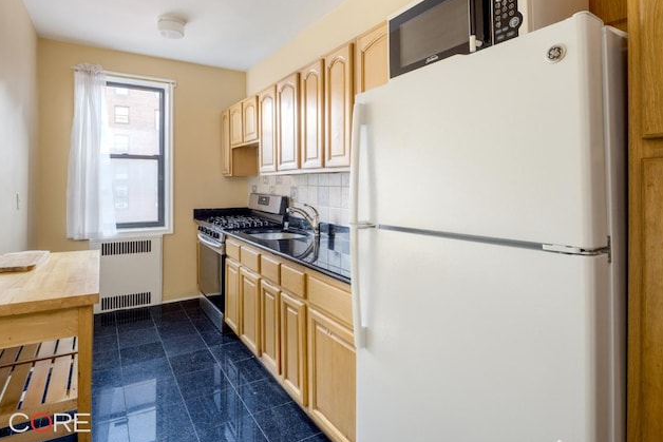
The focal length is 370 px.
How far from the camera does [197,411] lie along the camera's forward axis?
6.77 feet

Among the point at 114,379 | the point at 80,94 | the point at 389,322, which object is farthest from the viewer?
the point at 80,94

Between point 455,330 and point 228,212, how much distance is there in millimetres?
3561

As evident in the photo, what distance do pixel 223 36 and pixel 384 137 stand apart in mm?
2636

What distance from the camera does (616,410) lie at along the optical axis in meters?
0.77

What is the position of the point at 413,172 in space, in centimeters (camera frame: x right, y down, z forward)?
(24, -14, 108)

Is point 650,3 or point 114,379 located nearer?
point 650,3

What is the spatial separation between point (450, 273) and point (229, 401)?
1.74 meters

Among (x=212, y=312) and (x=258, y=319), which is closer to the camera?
(x=258, y=319)

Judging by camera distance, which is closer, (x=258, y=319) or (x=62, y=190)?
(x=258, y=319)

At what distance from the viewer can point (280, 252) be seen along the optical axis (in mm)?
2091

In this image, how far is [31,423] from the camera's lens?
1298 millimetres

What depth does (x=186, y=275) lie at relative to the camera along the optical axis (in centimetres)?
401

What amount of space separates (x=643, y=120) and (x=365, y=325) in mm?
931

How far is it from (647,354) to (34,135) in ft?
13.0

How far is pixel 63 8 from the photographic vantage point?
2.72 metres

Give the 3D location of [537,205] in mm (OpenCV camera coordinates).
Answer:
(431, -33, 781)

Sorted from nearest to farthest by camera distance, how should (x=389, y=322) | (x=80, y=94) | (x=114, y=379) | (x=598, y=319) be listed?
(x=598, y=319)
(x=389, y=322)
(x=114, y=379)
(x=80, y=94)

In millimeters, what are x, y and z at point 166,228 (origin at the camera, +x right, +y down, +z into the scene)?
(-1711, 76, 3873)

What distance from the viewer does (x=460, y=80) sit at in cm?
93

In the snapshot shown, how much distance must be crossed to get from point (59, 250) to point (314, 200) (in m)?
2.38

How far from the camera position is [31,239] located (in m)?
3.08

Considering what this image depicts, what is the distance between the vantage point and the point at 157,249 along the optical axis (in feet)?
12.5
